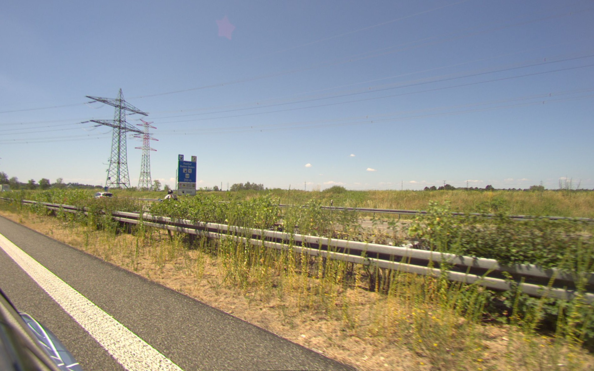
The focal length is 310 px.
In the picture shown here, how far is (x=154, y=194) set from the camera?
195 feet

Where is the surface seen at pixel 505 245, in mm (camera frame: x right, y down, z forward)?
(2172, 601, 3148)

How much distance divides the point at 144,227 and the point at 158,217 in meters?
4.29

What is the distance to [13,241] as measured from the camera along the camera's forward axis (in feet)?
29.2

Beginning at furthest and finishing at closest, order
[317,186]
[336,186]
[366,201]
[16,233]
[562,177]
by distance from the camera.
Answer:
[317,186]
[336,186]
[366,201]
[562,177]
[16,233]

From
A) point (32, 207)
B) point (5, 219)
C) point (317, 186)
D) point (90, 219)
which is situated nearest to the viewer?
point (90, 219)

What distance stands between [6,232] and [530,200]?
2844 centimetres

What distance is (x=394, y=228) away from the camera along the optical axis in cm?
455

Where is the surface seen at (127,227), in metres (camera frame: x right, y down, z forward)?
(-5.63, 1.44, 10.54)

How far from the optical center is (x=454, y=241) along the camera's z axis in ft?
12.6

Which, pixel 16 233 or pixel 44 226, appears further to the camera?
pixel 44 226

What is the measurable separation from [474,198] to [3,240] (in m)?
26.5

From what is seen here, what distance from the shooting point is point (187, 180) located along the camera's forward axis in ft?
156

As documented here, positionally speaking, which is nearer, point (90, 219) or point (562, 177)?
point (90, 219)

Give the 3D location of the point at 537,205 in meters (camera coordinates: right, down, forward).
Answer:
(15.83, 1.30, 19.97)

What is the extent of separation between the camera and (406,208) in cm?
2530

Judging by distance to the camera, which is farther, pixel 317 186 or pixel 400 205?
pixel 317 186

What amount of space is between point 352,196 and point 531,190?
13826 millimetres

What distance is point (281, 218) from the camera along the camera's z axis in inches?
235

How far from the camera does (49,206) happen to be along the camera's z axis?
16428 mm

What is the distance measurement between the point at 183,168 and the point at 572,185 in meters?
44.1

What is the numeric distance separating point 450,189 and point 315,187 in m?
14.1

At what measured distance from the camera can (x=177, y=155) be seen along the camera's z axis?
45.9 m
